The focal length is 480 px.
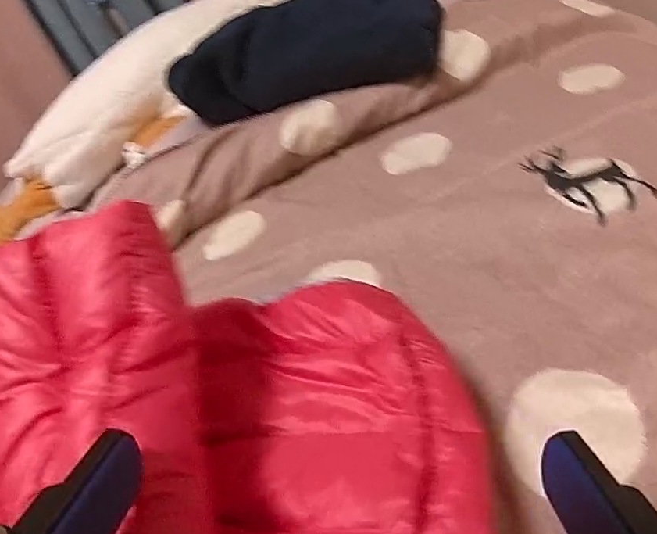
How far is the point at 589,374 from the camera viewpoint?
20.5 cm

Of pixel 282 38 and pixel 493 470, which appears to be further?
pixel 282 38

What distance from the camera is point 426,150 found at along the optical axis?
432mm

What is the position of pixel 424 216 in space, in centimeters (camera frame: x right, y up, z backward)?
(7.3, 3.9, -35.9)

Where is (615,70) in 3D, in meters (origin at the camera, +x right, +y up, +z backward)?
(0.282, 0.201, -0.387)

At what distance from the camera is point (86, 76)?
2.204 ft

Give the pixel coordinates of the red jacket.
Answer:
[313,491]

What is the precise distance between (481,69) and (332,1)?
0.185 metres

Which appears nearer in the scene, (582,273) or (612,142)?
(582,273)

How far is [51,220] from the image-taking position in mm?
651

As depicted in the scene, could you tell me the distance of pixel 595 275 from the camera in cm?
24.4

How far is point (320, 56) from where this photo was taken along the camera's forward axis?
48.4cm

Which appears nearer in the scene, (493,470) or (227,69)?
(493,470)

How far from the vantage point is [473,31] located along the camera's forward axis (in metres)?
0.490

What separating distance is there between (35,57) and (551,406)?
142.4 cm

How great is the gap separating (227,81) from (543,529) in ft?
1.722

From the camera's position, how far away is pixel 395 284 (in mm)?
320

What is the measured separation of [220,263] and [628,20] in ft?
1.791
